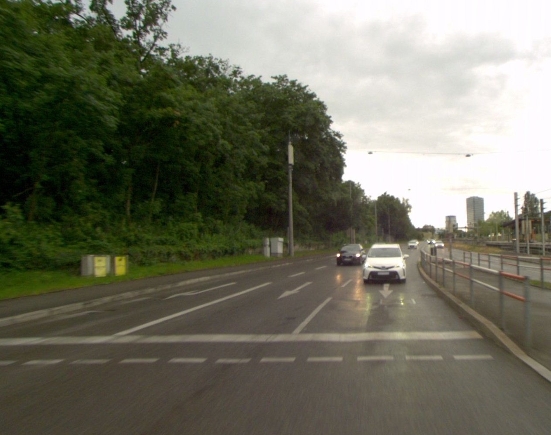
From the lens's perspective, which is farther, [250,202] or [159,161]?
[250,202]

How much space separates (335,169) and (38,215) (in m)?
34.0

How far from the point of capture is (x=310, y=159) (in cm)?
4710

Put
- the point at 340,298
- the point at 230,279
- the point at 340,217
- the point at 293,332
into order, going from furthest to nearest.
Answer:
the point at 340,217
the point at 230,279
the point at 340,298
the point at 293,332

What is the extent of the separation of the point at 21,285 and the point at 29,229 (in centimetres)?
475

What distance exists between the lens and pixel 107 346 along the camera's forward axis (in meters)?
7.72

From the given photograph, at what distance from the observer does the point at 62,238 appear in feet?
69.9

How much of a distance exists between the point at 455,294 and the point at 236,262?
19065 millimetres

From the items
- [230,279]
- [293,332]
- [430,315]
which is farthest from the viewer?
[230,279]

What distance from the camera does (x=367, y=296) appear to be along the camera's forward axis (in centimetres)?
1232

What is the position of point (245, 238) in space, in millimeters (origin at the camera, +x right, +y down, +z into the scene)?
(-2111, 1873, 34478)

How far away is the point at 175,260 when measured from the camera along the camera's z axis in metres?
25.4

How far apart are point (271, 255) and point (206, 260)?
30.0ft

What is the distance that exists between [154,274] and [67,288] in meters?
4.98

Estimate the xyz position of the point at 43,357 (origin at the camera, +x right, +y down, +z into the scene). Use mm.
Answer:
(-3683, 2337, 7314)

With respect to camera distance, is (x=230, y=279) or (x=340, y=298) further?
(x=230, y=279)

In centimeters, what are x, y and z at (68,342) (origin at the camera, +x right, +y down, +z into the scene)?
(-375, 239, 827)

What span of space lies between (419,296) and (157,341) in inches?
319

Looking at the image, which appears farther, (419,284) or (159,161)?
(159,161)

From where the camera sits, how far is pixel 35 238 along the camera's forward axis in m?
18.6

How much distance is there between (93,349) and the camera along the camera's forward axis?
752cm

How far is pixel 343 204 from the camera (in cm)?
5671

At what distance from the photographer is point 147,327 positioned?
9.17 metres
